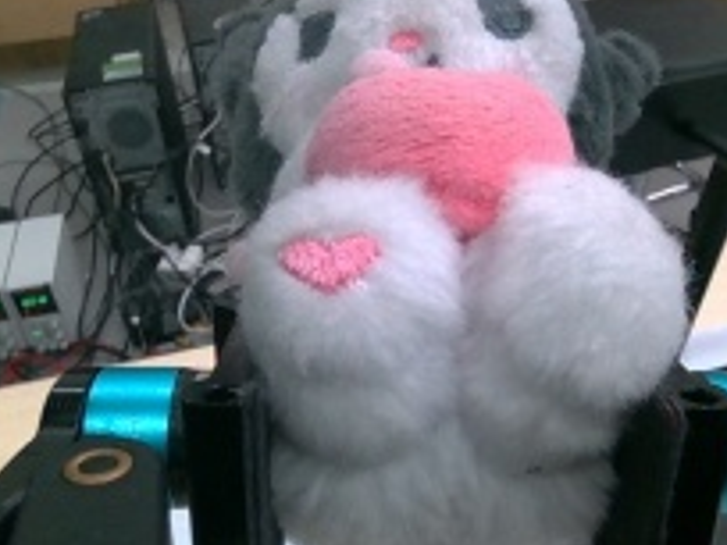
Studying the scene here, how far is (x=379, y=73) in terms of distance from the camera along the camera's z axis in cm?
9.1

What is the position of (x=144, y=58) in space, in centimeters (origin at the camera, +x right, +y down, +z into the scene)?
(-40.3, -39.2, 142.7)

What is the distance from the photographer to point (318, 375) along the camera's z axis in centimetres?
7.7

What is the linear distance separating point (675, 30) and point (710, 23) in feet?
0.183

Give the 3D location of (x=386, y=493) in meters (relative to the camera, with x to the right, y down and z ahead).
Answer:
(0.002, 0.023, 0.080)

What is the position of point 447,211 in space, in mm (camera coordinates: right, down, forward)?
(9, -6, 82)

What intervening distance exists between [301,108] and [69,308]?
1.356 metres

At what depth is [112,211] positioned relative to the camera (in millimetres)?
1472

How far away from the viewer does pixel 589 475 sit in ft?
0.277

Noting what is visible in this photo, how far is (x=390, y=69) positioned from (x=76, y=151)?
6.383 ft

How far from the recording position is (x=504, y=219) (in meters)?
0.081

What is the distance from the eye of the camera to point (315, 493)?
0.266 feet

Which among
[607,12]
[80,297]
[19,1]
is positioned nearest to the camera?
[607,12]

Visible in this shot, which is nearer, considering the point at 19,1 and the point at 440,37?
the point at 440,37

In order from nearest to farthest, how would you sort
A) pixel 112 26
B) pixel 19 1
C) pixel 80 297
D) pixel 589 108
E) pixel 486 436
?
pixel 486 436, pixel 589 108, pixel 80 297, pixel 112 26, pixel 19 1

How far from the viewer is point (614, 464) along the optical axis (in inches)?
3.37

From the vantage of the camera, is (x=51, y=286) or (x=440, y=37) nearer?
(x=440, y=37)

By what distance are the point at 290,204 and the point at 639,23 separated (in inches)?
48.08

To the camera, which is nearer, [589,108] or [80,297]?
[589,108]

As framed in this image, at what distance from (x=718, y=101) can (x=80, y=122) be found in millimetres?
1349

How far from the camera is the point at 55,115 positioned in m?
2.038

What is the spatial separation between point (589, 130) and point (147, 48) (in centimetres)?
147.6

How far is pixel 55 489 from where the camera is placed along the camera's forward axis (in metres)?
0.066
